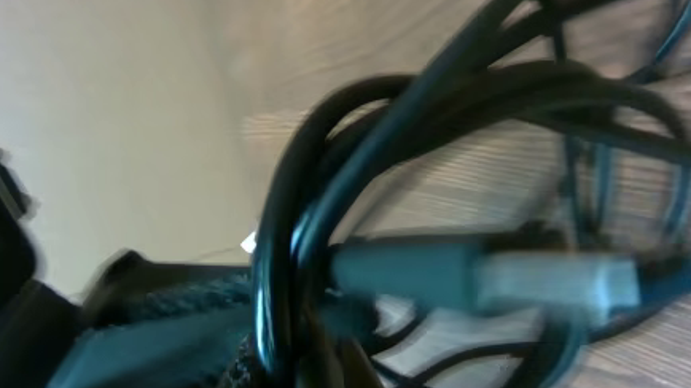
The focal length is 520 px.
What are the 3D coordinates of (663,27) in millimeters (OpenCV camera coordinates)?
(132, -69, 216)

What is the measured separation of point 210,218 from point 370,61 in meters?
0.575

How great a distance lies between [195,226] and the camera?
2.983 ft

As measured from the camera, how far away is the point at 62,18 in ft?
2.578

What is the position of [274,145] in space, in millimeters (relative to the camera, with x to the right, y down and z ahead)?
(-101, -69, 727)

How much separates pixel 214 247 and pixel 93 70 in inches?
14.30

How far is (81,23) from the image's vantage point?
0.799 m

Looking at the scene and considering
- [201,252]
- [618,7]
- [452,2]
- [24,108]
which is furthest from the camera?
[201,252]

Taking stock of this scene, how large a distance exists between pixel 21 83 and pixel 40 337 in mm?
782

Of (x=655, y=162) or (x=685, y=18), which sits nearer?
(x=685, y=18)

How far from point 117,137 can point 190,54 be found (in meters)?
0.189

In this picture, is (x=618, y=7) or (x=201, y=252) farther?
(x=201, y=252)

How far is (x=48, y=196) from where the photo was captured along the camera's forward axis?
80.3 centimetres

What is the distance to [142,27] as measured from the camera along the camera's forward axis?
83.9cm

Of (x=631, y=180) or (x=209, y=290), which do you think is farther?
(x=631, y=180)

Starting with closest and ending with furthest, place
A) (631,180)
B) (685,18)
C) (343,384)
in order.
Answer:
(343,384), (685,18), (631,180)

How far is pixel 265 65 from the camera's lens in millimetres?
671

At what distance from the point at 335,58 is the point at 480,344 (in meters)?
0.282

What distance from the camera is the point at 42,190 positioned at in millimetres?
798

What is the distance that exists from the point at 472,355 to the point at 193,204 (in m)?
0.622

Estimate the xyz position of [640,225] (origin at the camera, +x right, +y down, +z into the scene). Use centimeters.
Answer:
(14.1, 1.5, 25.4)

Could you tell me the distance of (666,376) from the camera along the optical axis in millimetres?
267

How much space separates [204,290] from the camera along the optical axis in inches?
5.48
